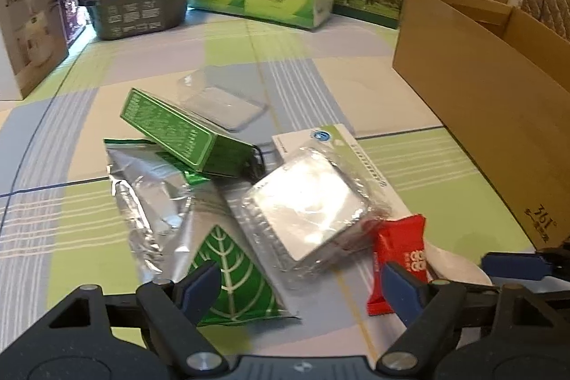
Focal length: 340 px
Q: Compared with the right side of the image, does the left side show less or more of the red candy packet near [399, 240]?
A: less
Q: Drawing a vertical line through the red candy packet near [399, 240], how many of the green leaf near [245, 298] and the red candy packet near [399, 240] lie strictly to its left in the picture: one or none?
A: one
